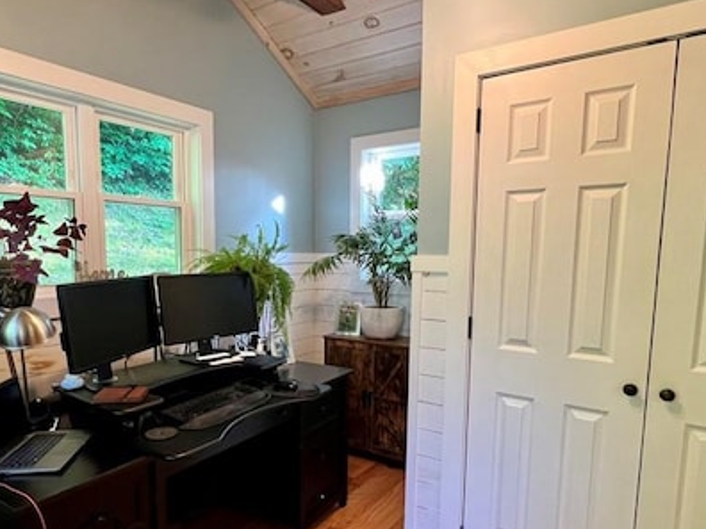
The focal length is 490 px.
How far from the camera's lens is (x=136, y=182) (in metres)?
2.50

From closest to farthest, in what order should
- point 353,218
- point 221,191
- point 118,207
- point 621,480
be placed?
1. point 621,480
2. point 118,207
3. point 221,191
4. point 353,218

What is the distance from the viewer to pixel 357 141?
3466 mm

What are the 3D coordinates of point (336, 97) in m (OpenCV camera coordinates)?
(-0.13, -1.14, 3.50)

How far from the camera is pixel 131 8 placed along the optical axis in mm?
2337

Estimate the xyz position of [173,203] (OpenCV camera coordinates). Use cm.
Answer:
(-100, -33, 267)

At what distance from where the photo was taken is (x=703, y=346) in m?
1.63

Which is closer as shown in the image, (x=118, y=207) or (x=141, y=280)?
(x=141, y=280)

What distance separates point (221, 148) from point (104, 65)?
765mm

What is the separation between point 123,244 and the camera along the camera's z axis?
95.2 inches

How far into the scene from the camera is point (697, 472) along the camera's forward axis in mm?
1642

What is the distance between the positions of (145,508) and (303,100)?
283 cm

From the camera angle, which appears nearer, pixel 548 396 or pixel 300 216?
pixel 548 396

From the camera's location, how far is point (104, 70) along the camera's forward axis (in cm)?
223

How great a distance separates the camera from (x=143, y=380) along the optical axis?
1896 mm

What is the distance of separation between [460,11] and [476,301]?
3.73 feet

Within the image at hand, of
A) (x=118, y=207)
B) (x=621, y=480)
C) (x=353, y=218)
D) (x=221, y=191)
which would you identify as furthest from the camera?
(x=353, y=218)

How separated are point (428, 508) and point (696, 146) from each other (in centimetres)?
170

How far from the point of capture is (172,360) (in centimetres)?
221

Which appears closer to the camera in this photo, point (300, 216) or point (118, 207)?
point (118, 207)

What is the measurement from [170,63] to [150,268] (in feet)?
3.46

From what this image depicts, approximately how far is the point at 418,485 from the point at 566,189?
1.38 m

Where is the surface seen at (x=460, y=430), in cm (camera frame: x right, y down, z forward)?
(44, 70, 202)
